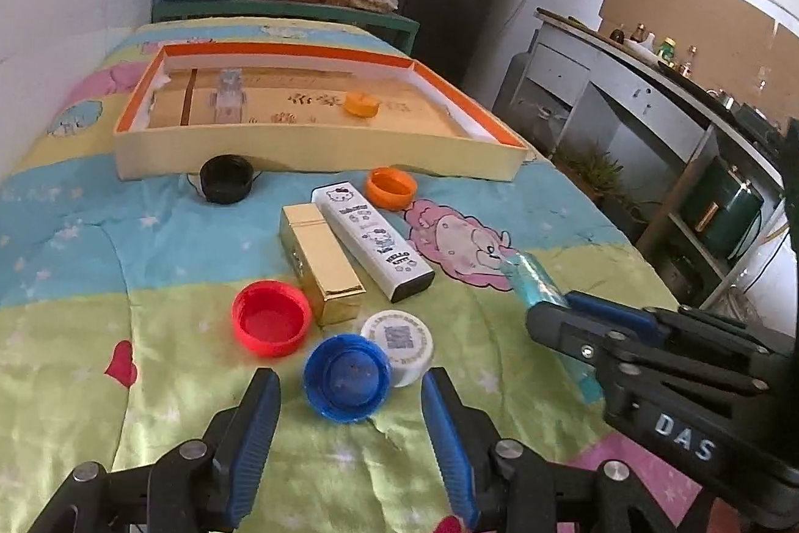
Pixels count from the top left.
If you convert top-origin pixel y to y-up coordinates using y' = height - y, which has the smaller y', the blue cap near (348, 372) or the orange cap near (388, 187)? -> the blue cap
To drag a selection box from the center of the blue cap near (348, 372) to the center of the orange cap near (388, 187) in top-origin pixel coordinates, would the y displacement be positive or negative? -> negative
